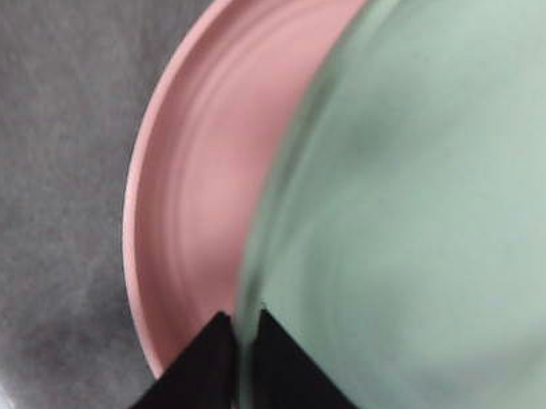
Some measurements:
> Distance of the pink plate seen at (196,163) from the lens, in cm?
21.2cm or so.
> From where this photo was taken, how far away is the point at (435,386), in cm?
The camera is 16.8cm from the point at (435,386).
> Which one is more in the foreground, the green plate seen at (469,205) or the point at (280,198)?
Should be the point at (280,198).
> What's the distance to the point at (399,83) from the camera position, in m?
Approximately 0.130m.
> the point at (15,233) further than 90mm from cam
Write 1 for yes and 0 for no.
1
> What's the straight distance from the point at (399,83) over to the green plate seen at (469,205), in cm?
Straight line: 4.3cm.
